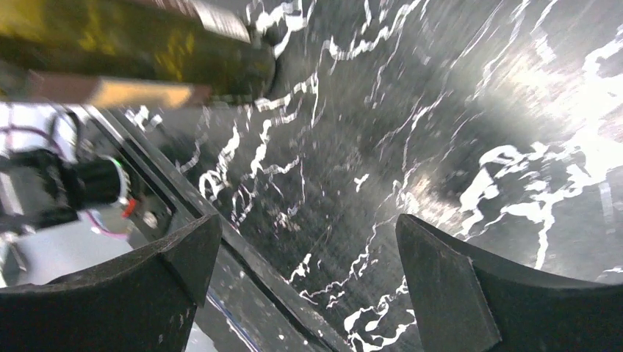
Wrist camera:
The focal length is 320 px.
The estimated depth of the spot at (156, 63) from the camera is 18.2 cm.
Out of the spot at (440, 112) and the spot at (164, 334), the one further from the camera is the spot at (440, 112).
The nearer to the camera, of the spot at (62, 138) and the spot at (470, 154), is the spot at (470, 154).
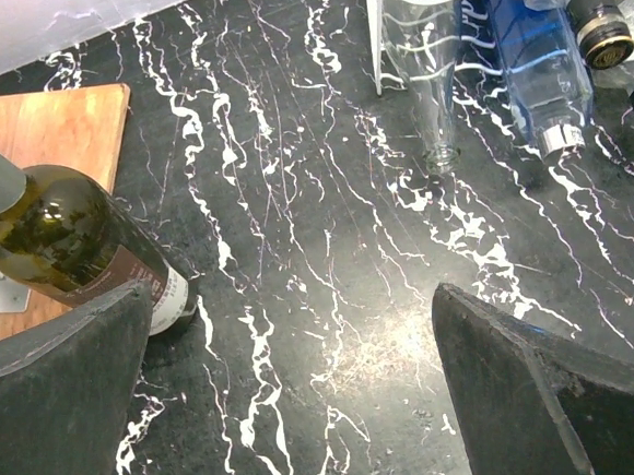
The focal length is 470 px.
The estimated depth of the spot at (380, 246) from the camera is 43.7 cm.
Out of the spot at (280, 422) and the spot at (403, 70), the one further from the camera is the spot at (403, 70).
The nearer to the camera, of the spot at (63, 4) and the spot at (58, 378), is the spot at (58, 378).
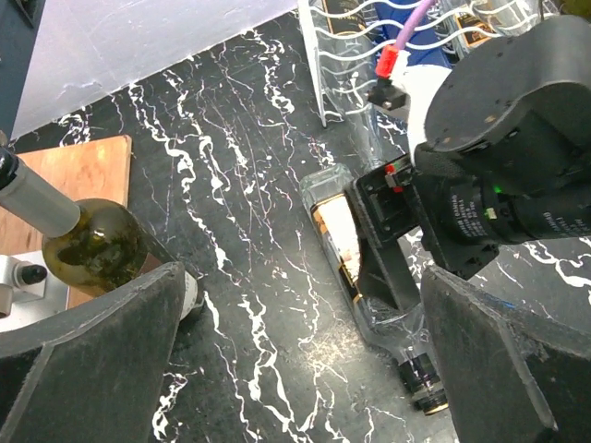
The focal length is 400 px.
The estimated depth of the spot at (83, 413) from the camera is 8.2 cm.
Out of the spot at (3, 134) and the spot at (165, 143), the one further from the camera is the spot at (165, 143).
The nearer to the camera, of the spot at (279, 77) and the spot at (416, 58), is the spot at (416, 58).
